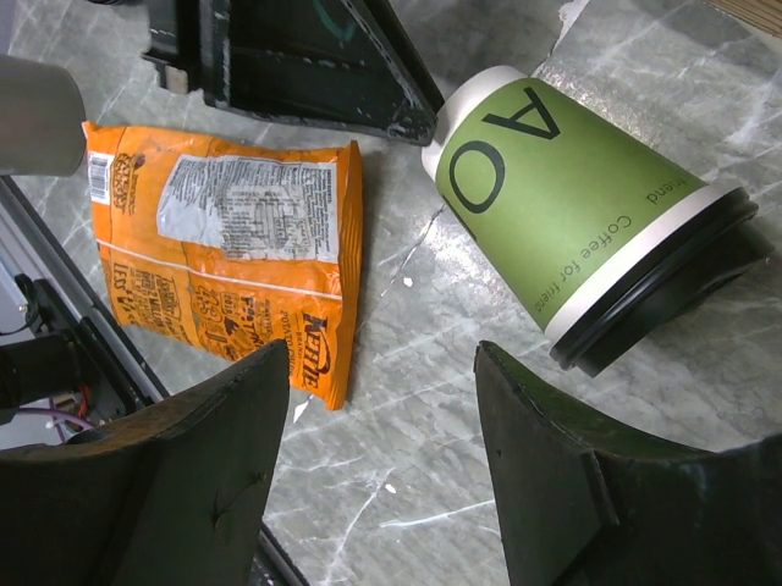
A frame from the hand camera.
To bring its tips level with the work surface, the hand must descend 12.9 cm.
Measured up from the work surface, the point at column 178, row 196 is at 3.5 cm.
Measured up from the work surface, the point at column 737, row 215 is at 7.9 cm.
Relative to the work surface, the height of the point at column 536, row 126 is 6.7 cm.
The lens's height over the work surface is 24.9 cm.
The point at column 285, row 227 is 2.6 cm above the work surface.
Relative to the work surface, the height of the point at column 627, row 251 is 9.0 cm.
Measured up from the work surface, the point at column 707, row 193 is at 7.8 cm.
